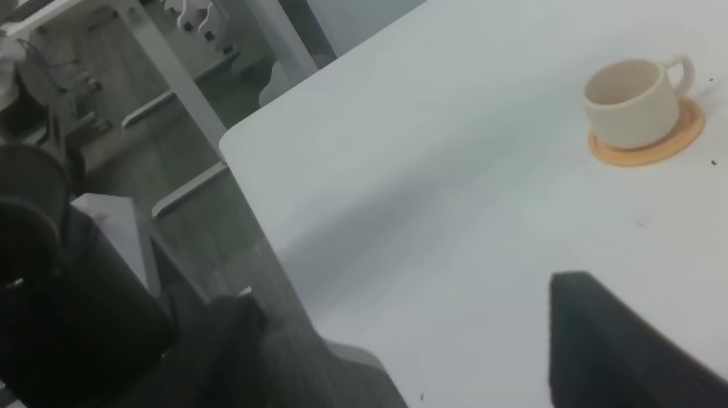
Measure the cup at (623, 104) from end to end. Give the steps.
Physical span: about 5.6 cm
Endpoints: (585, 108), (678, 100)
Span in pixels = sqrt((678 - 585)^2 + (108 - 100)^2) = 93 px
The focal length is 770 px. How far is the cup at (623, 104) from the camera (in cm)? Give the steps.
Depth = focal length * physical span / span in pixels = 770 * 5.6 / 93 = 46.4 cm
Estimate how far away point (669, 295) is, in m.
0.389
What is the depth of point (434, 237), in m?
0.497
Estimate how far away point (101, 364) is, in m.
0.412
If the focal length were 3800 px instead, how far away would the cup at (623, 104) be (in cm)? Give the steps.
Depth = focal length * physical span / span in pixels = 3800 * 5.6 / 93 = 228.8 cm
